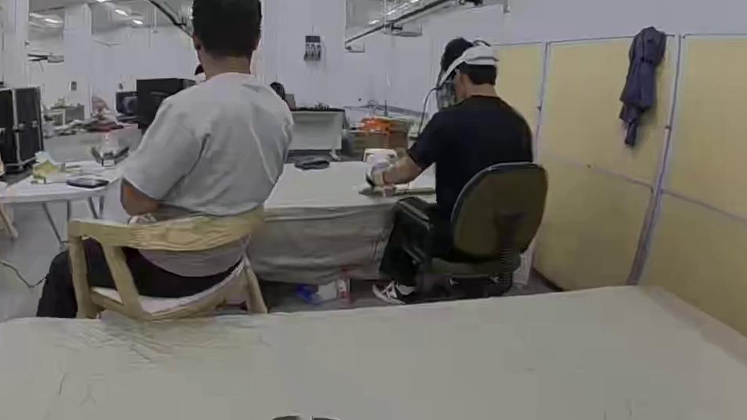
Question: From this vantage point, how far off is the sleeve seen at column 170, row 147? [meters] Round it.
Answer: The sleeve seen at column 170, row 147 sits about 0.97 meters away.

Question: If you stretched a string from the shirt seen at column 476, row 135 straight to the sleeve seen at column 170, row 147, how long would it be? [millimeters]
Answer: About 1062 millimeters apart.

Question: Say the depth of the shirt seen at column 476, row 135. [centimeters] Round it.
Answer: About 150 centimeters from the camera.

